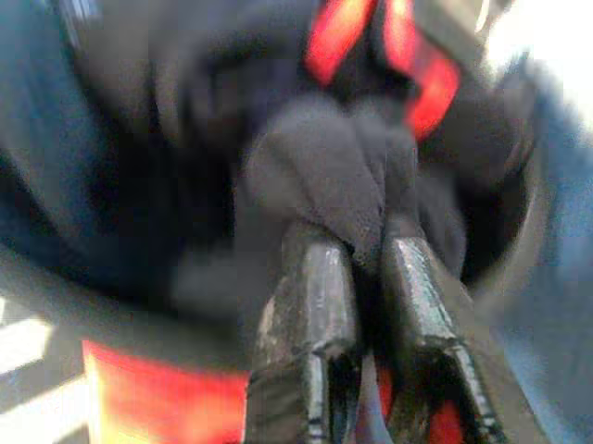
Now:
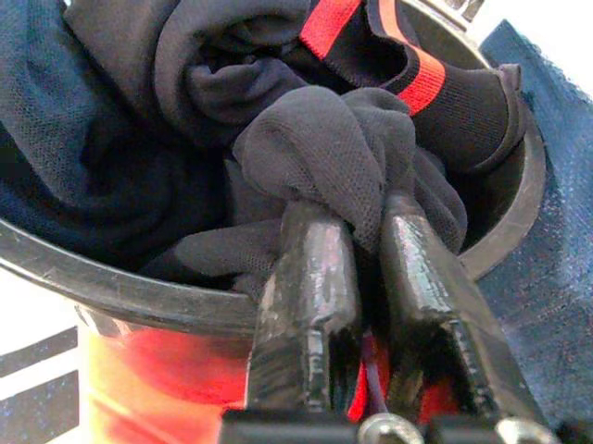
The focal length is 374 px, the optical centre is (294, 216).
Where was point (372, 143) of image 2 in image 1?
on the gripper
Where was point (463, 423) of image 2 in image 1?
on the gripper
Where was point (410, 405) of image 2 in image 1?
on the gripper
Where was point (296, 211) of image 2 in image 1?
on the gripper
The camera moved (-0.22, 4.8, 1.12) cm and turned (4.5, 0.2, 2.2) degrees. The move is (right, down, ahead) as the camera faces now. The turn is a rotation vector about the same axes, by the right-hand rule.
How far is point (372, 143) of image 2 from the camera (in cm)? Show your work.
Same point in image 1: it moves with the camera, so can't triangulate
Depth by eye ≈ 8.7 cm
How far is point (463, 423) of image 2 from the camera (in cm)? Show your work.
Same point in image 1: it moves with the camera, so can't triangulate
Depth by eye ≈ 5.3 cm
